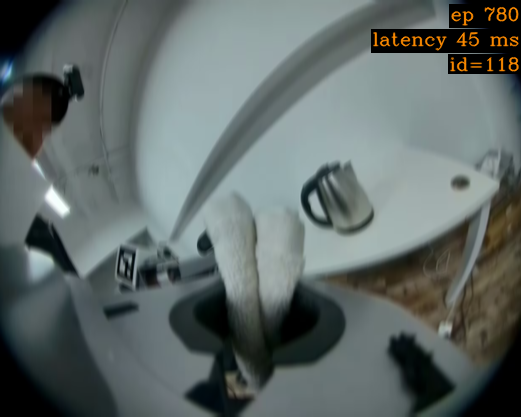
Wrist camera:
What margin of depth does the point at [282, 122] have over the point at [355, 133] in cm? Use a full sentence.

The depth of the point at [282, 122] minus the depth of the point at [355, 133] comes out to 13.8 centimeters.

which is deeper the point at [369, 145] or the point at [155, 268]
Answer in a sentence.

Between the point at [155, 268] and the point at [369, 145], the one that lies farther from the camera is the point at [369, 145].

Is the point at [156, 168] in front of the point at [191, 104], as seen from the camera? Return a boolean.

False

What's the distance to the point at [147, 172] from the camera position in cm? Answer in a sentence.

Relative to the camera, the point at [147, 172] sits at a depth of 150.0 centimeters.

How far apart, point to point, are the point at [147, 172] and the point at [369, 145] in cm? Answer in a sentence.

Between the point at [147, 172] and the point at [369, 145], the distance is 251.2 centimeters.

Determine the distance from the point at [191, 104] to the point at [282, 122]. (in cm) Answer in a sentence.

Going straight from the point at [191, 104] to the point at [282, 122] covers 67.1 centimeters.

